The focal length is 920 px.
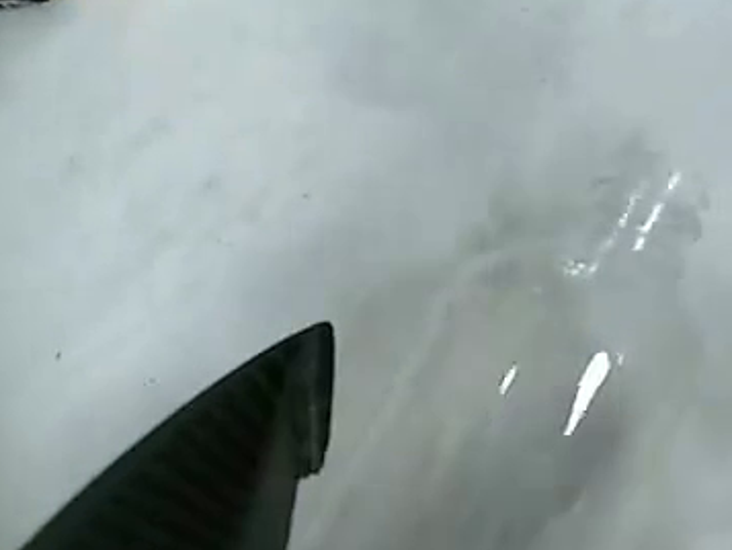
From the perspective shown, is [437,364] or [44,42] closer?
[437,364]

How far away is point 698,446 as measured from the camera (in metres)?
0.156

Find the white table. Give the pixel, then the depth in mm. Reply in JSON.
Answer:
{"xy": [347, 9], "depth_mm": 213}

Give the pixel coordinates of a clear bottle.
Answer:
[562, 378]

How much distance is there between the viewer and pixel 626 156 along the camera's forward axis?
0.588 feet

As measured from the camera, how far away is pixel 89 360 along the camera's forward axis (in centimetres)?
19.8

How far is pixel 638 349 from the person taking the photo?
0.540ft

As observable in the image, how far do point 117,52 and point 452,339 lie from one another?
0.115 metres

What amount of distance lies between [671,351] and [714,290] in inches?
0.55

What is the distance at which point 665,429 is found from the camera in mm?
158

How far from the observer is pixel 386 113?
0.654ft

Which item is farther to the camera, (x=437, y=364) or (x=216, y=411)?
(x=437, y=364)

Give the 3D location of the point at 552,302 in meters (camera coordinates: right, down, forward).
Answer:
(0.035, 0.005, 0.173)

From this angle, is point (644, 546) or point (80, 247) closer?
point (644, 546)

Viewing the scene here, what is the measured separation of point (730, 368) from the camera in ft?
0.521

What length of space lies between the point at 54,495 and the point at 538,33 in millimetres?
137

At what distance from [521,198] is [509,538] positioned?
0.065 meters

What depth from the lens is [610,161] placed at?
7.08 inches

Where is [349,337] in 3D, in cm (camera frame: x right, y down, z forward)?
(-0.3, 1.2, 18.2)
